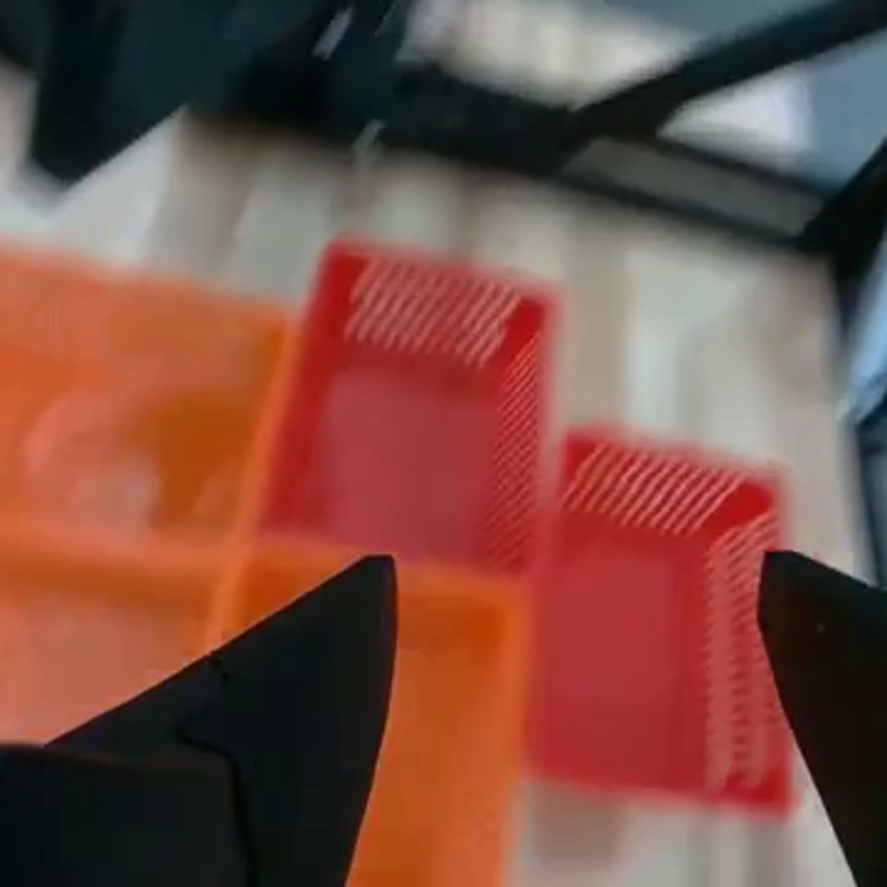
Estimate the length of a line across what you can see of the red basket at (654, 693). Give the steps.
Physical size ≈ 15.6 cm
Edge pixels: (660, 789), (675, 450)
Size in pixels = √((675 − 660)² + (789 − 450)²) = 339 px
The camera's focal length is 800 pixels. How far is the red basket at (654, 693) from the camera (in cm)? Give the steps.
Distance = focal length × physical size ÷ size in pixels = 800 × 15.6 ÷ 339 = 36.8 cm
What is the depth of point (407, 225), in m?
0.471
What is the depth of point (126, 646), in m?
0.330
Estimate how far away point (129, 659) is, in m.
0.328
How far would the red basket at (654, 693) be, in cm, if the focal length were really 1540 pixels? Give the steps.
Distance = focal length × physical size ÷ size in pixels = 1540 × 15.6 ÷ 339 = 70.9 cm
